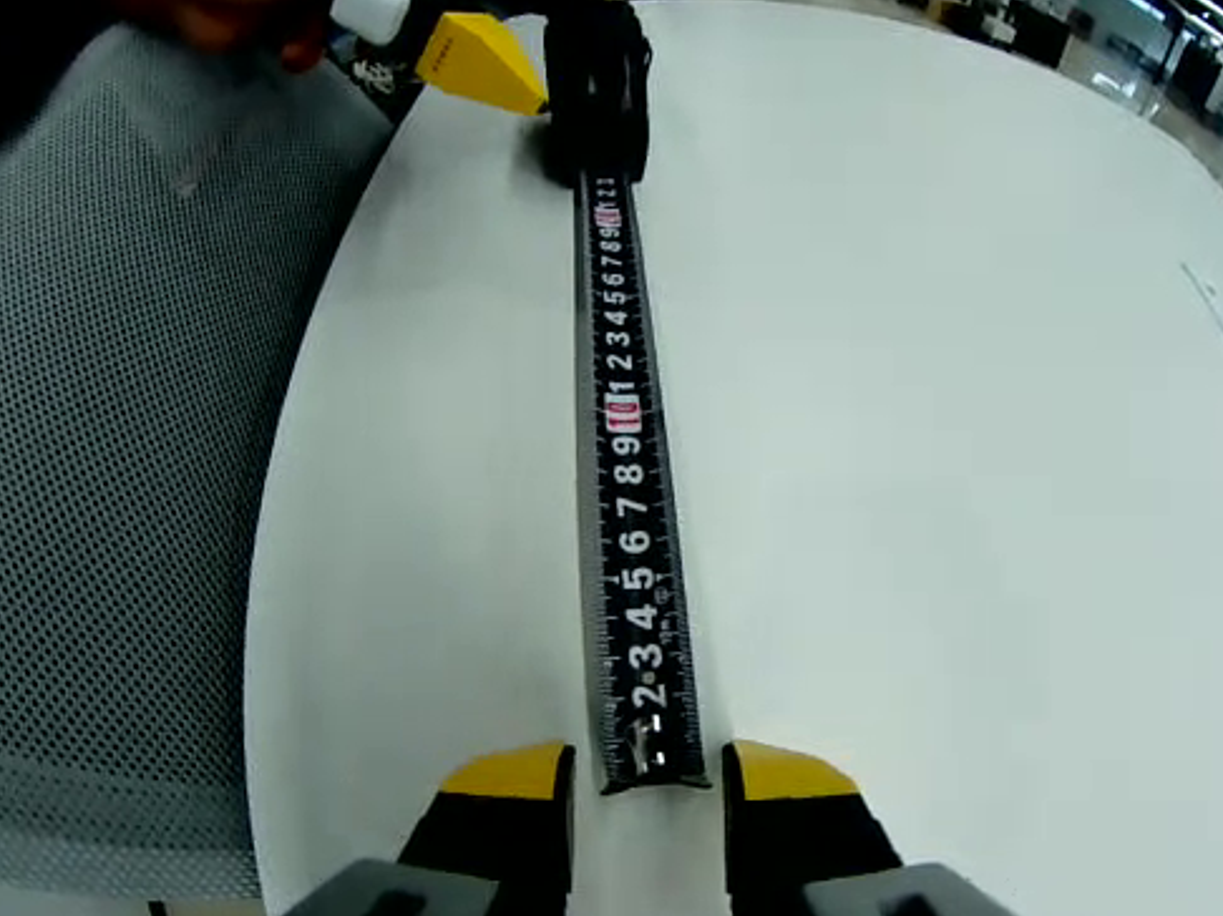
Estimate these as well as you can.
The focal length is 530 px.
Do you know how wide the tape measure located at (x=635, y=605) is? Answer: 0.025 meters
